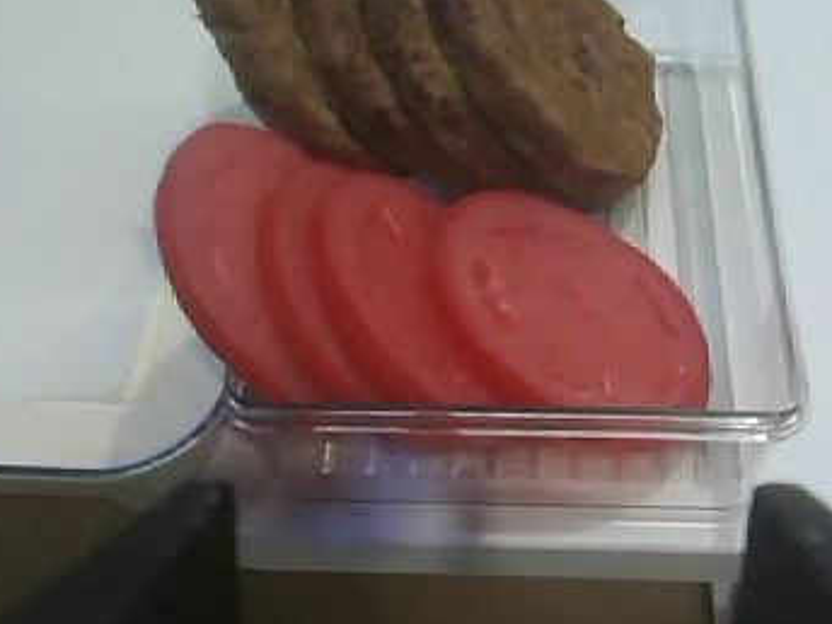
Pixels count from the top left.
How far forward of the tool tip is the tomato slices at <451, 291>, along the tool axis? Reply in plain English. -> The along-axis distance from the fingertips to the tomato slices at <451, 291> works out to 167 mm.
Give the horizontal offset in the image from the fingertips to the tomato slices at <451, 291>. Reply in plain English. -> The horizontal offset in the image from the tool tip to the tomato slices at <451, 291> is 9 mm to the left.
